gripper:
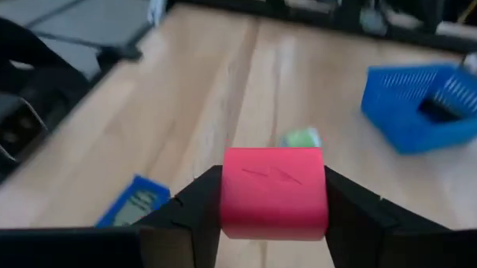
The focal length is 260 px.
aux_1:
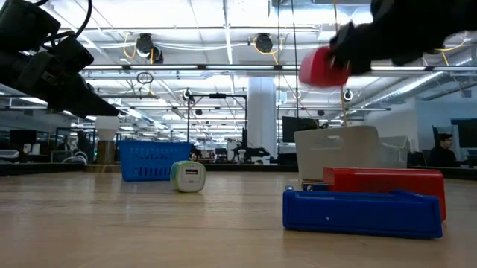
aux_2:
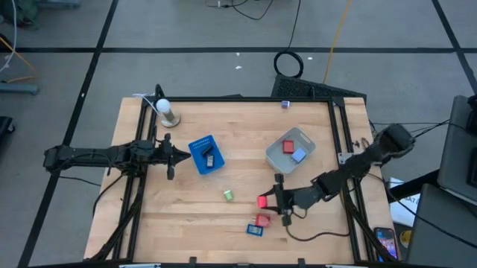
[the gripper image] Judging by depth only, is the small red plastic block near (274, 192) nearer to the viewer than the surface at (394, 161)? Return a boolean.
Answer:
true
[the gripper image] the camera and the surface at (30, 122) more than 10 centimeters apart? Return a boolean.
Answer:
true
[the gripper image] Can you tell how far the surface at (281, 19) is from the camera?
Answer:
The depth is 53.9 centimeters.
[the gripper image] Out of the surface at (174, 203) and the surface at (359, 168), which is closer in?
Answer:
Closer: the surface at (174, 203)
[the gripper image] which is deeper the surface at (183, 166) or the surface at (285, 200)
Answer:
The surface at (183, 166) sits farther back.
